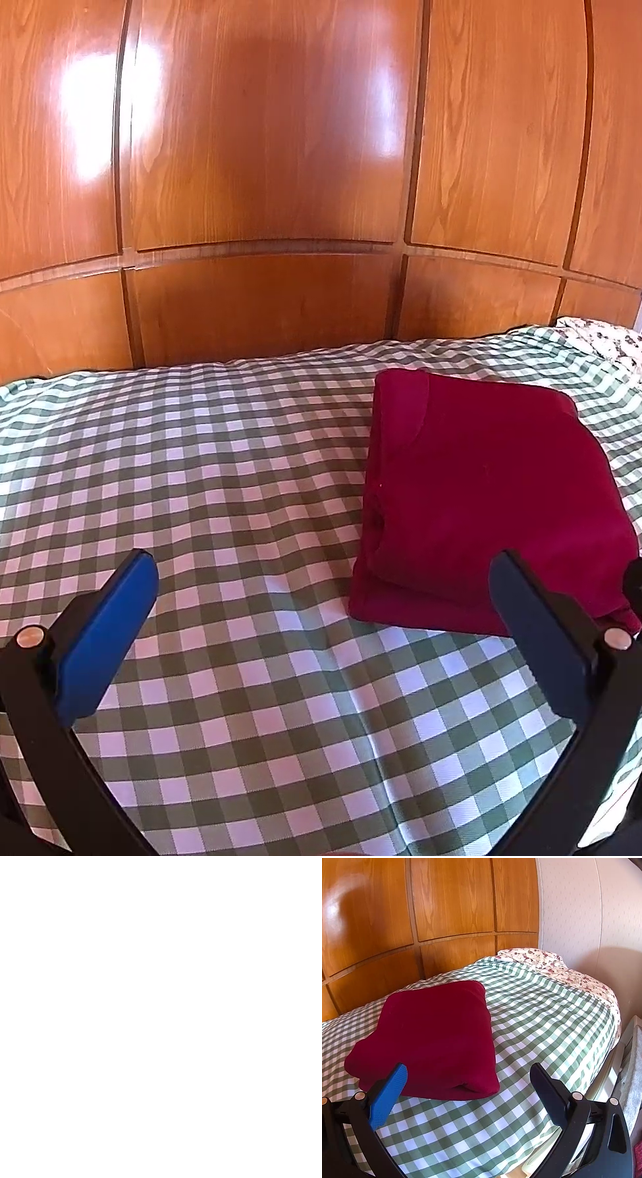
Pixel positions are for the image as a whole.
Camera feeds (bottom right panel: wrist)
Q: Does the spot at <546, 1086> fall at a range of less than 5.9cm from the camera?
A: No
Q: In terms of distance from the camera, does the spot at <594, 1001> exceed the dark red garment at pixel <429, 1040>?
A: Yes
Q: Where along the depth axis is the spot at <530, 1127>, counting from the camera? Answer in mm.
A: About 150mm
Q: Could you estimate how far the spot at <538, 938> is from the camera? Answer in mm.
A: About 854mm
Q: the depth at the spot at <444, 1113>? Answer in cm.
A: About 16.0cm
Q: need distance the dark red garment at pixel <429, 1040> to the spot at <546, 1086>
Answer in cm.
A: About 15.2cm
